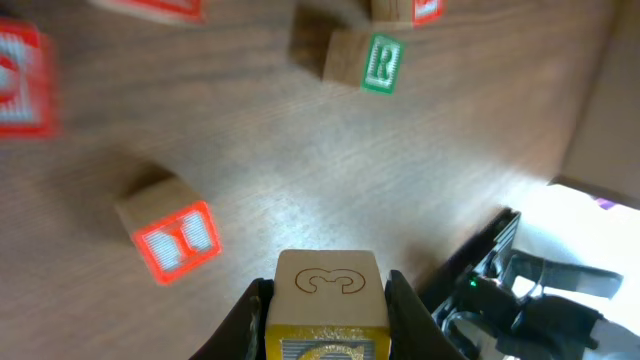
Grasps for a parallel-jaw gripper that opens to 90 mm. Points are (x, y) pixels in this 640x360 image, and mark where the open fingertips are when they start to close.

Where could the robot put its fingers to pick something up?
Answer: [[105, 250], [217, 192]]

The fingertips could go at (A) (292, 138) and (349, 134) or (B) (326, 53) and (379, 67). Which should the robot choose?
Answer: B

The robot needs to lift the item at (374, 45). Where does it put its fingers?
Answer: [[341, 101], [368, 21]]

